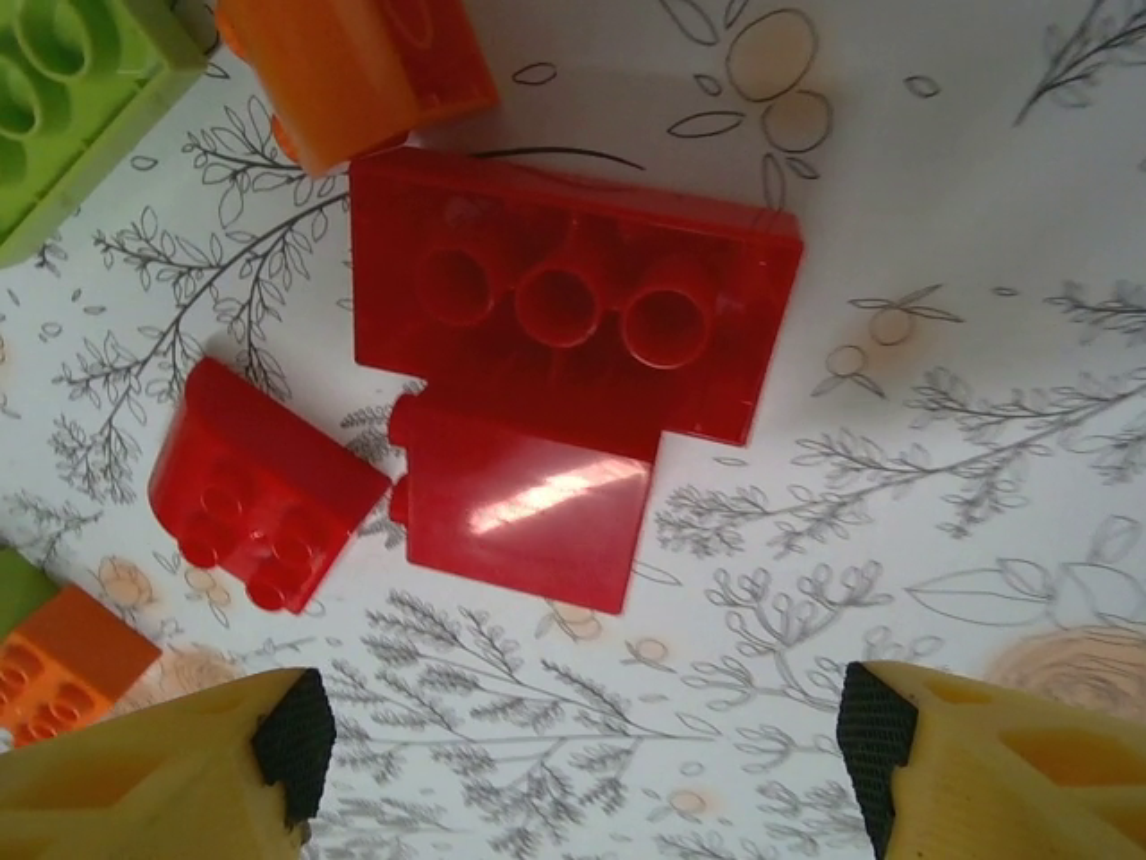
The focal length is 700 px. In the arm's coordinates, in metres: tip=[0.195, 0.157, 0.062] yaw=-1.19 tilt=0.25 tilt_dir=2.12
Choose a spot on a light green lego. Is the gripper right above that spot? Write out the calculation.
Light green lego: at (94, 70)
Going straight down, the gripper lands at: (618, 587)
Gap right in the picture ≈ -0.089 m
Gap up in the picture ≈ 0.076 m
Picture right, in the arm's axes = (cos(yaw), sin(yaw)) = (cos(-1.19), sin(-1.19)) = (0.372, -0.928)
Picture up, in the arm's axes = (-sin(yaw), cos(yaw)) = (0.928, 0.372)
Move = gap right × picture right + gap up × picture up = -0.089 × (0.372, -0.928) + 0.076 × (0.928, 0.372) = (0.037, 0.111) m
Target = tip + move = (0.195, 0.157) + (0.037, 0.111) = (0.232, 0.268) m
Length of the move = √(0.037² + 0.111²) = 0.117 m
Lined up (within 0.02 m)? 0.117 ≥ 0.02, so no
